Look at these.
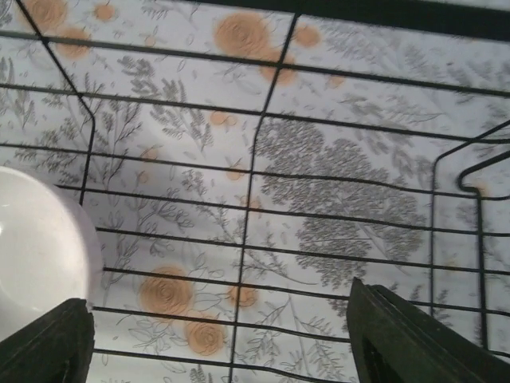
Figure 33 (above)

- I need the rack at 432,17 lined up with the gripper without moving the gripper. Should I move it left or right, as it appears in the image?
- Left
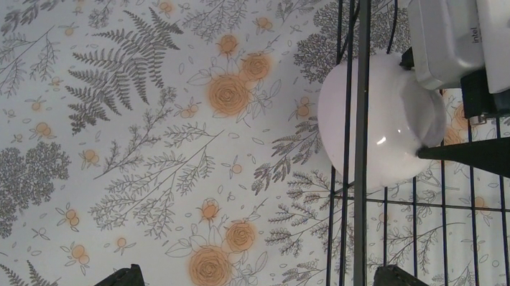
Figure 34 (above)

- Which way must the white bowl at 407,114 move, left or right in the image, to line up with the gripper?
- Left
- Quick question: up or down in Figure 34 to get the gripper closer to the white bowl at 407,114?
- Up
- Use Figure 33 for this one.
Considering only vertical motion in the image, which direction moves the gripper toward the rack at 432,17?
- Up
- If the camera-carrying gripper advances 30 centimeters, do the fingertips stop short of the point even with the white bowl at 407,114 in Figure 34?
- No
